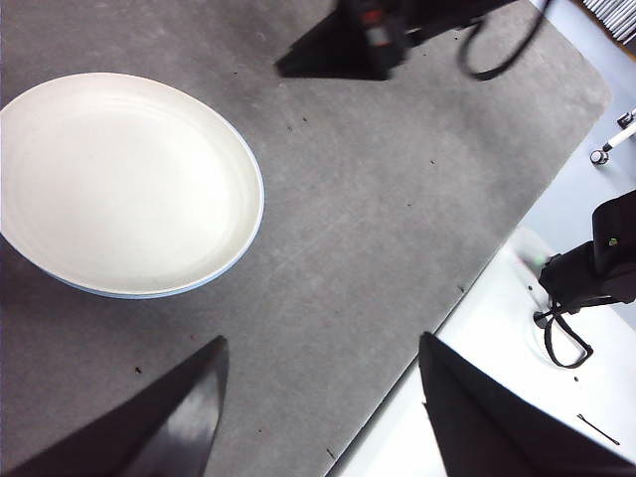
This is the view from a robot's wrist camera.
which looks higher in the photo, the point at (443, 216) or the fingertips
The point at (443, 216)
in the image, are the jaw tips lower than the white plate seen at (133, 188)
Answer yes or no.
Yes
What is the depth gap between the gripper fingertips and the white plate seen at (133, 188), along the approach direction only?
22.7 cm
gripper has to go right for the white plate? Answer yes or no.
No
